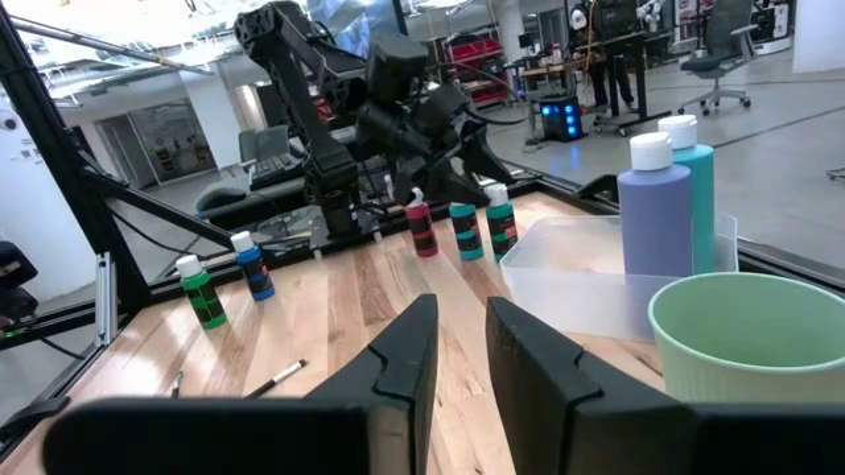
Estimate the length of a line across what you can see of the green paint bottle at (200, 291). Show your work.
Actual size ≈ 10.0 cm
Opposite edges: (185, 257), (216, 325)
Size in pixels = √((216 - 185)² + (325 - 257)²) = 75 px
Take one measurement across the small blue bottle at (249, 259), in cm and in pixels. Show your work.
Actual size ≈ 10.2 cm
Opposite edges: (240, 232), (263, 298)
Size in pixels = √((263 - 240)² + (298 - 232)²) = 70 px
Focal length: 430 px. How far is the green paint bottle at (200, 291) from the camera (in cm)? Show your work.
Distance from the camera = focal length × actual size / size in pixels = 430 × 10.0 / 75 = 57.3 cm
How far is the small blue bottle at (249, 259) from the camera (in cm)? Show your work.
Distance from the camera = focal length × actual size / size in pixels = 430 × 10.2 / 70 = 62.7 cm
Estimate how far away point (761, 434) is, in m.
0.036
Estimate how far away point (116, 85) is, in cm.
415.3
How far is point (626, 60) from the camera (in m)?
4.311
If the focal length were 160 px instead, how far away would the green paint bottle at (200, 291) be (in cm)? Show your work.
Distance from the camera = focal length × actual size / size in pixels = 160 × 10.0 / 75 = 21.3 cm
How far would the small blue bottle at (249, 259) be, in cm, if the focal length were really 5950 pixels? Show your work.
Distance from the camera = focal length × actual size / size in pixels = 5950 × 10.2 / 70 = 867.0 cm
